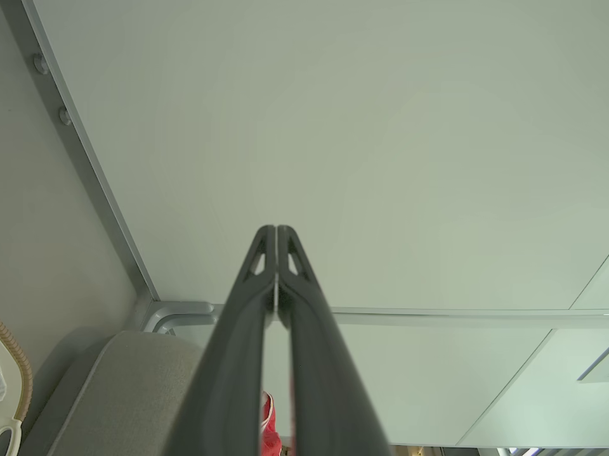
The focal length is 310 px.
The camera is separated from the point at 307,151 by 23 in.
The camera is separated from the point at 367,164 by 24 in.
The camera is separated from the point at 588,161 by 23 in.
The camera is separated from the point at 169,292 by 33 in.
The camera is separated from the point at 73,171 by 24 in.
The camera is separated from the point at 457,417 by 50 in.
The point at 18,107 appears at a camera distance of 19 in.
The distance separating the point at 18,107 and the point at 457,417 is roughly 65 in.
